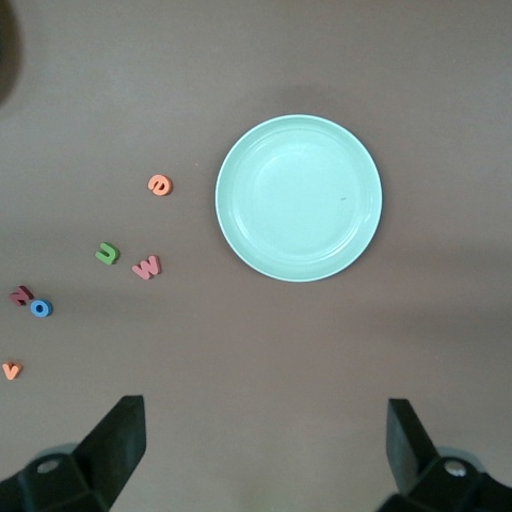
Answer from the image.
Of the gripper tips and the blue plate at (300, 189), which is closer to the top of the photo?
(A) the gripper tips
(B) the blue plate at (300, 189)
(B)

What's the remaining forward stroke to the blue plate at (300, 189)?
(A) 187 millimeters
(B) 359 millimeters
(B)

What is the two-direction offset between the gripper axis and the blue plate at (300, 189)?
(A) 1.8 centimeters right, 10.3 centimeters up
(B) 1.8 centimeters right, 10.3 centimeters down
(A)

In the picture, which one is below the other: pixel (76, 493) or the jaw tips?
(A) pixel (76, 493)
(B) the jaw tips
(A)

